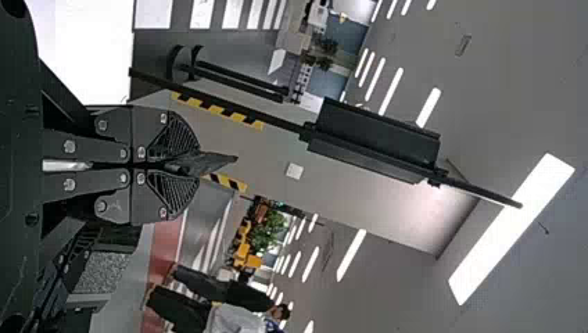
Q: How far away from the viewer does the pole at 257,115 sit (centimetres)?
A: 164.5 cm
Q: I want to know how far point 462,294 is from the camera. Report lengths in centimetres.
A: 228.3 cm
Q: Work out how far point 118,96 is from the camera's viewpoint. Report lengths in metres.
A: 0.547 m
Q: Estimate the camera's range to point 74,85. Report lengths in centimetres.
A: 43.9 cm
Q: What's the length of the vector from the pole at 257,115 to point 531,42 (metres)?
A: 2.495 m
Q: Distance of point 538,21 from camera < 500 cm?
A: yes
